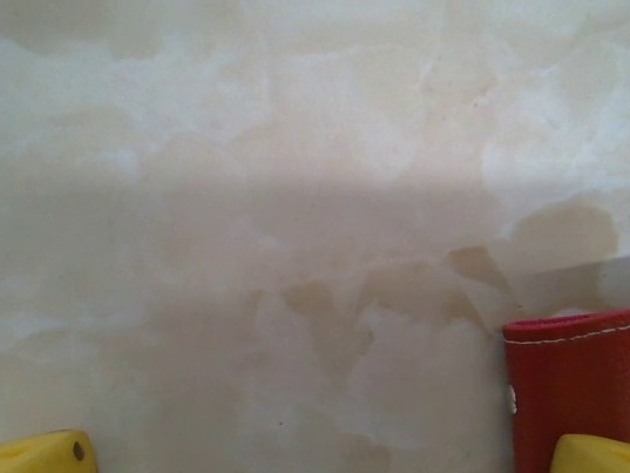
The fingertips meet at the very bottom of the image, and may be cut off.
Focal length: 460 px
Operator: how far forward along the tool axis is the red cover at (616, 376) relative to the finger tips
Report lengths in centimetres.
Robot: 1.0 centimetres
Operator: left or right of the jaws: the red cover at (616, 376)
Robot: Right
